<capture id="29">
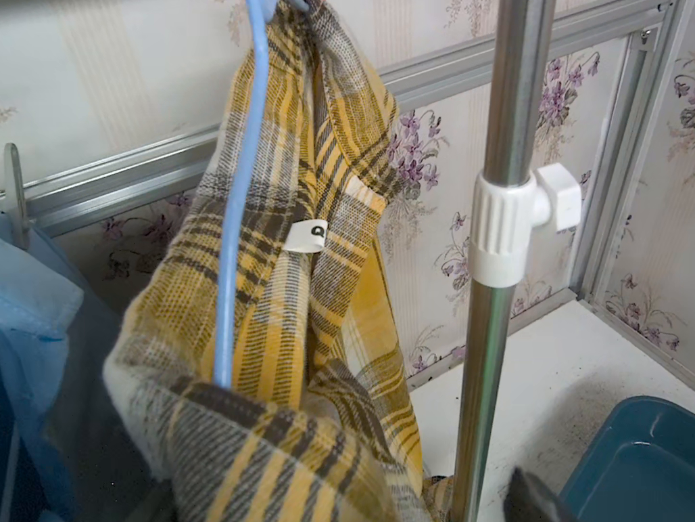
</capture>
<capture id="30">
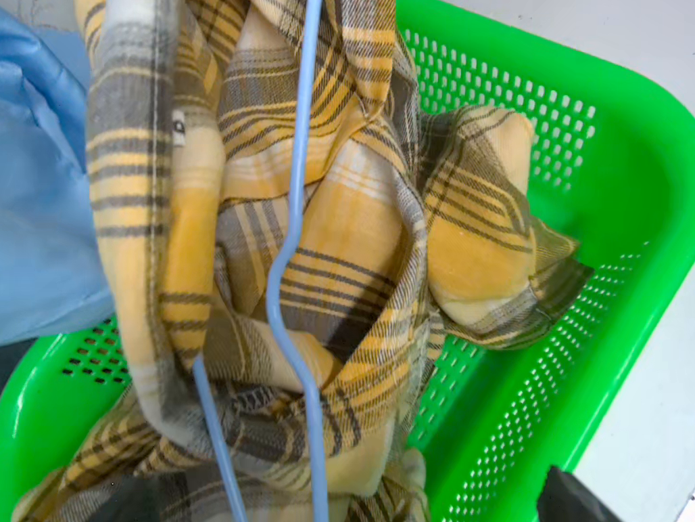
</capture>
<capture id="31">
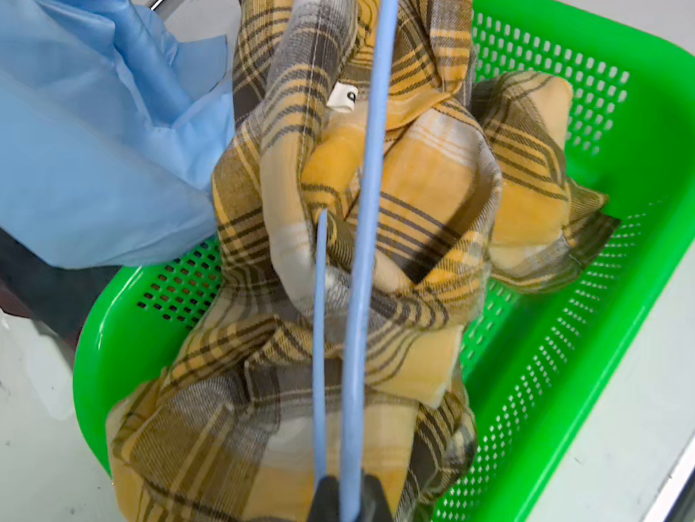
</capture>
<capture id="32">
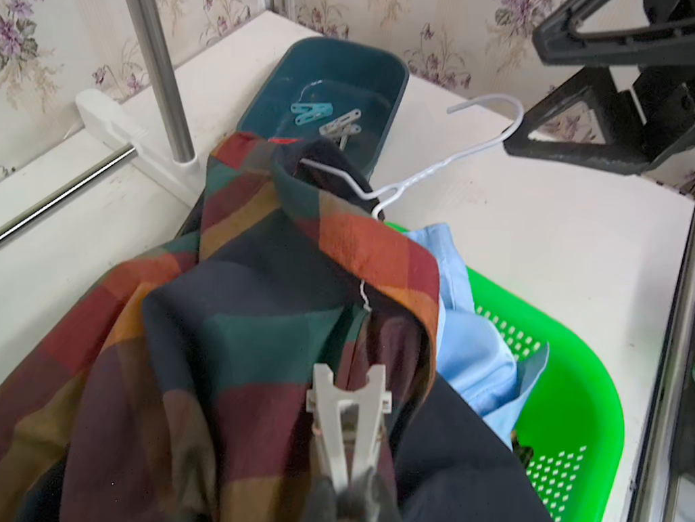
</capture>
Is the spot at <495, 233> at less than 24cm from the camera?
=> no
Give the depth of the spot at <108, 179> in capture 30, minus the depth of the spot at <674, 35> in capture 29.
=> -37.8cm
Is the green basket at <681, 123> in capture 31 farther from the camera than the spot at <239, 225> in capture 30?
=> yes
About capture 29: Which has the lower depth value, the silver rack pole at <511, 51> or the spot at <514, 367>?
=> the silver rack pole at <511, 51>
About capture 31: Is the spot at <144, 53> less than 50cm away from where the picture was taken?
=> yes
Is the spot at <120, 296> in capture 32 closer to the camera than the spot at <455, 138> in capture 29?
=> yes
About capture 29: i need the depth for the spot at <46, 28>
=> 28.4cm
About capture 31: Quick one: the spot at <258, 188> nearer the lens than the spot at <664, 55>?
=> yes
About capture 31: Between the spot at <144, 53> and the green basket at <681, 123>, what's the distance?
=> 33.6cm
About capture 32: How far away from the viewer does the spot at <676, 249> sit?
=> 53.2cm
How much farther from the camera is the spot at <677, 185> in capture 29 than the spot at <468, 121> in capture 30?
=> 31.2cm
